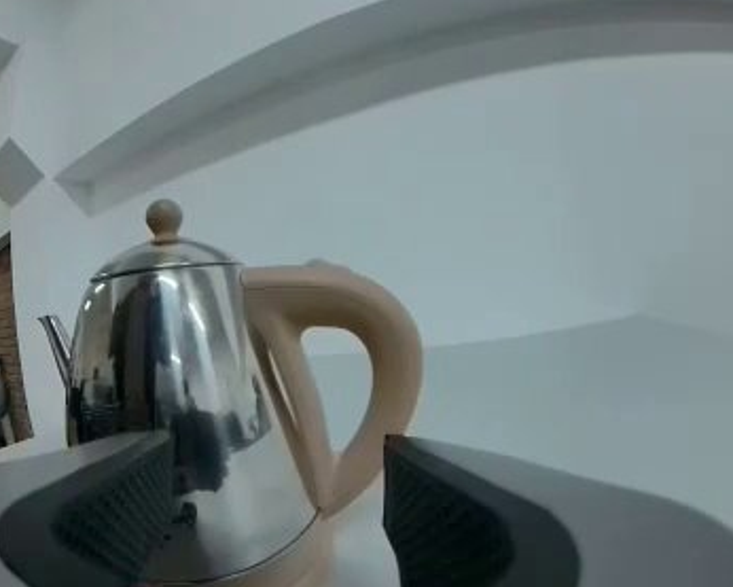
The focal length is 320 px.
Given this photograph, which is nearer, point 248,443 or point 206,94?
point 248,443

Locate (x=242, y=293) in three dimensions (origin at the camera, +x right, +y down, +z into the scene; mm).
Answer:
(-62, 0, 152)

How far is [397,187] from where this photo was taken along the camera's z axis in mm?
728

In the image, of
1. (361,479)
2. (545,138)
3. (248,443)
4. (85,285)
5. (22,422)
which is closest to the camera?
(248,443)

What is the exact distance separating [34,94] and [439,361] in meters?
1.63

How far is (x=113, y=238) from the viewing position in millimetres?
904

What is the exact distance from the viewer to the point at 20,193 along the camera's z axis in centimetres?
77.9

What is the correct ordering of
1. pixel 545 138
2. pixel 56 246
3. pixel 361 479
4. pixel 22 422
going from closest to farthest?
pixel 361 479
pixel 545 138
pixel 56 246
pixel 22 422

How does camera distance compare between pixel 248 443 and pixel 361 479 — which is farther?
pixel 361 479

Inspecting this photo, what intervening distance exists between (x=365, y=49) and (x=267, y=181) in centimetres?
42.0

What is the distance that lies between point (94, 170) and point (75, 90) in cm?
33.9

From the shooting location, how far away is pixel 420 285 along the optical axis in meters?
0.73

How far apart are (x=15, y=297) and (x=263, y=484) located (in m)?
1.55

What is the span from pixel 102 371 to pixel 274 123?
0.82 meters

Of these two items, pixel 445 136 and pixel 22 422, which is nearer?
pixel 445 136

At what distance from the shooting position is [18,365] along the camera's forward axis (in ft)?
3.80

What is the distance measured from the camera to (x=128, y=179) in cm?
87.5

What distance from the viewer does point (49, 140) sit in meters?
0.75

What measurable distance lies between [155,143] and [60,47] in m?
0.83

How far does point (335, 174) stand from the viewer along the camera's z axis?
75.0 centimetres

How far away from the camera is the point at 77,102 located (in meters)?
0.73

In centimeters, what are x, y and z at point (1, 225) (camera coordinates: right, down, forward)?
(-186.4, -35.9, 96.0)

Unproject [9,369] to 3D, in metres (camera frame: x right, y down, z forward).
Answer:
(-2.177, 0.526, 1.193)
